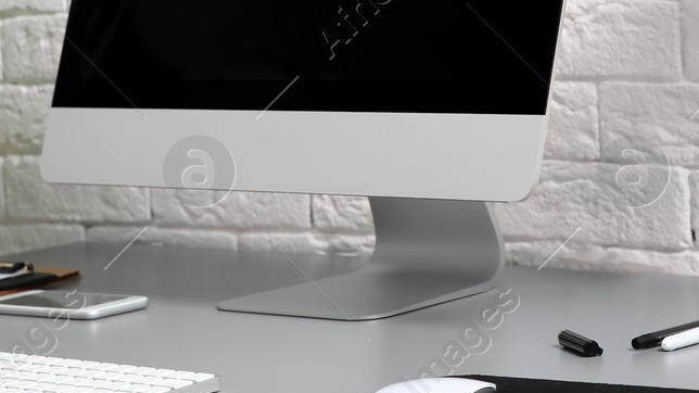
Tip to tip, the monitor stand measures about 23 centimetres.
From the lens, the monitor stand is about 196 centimetres away.
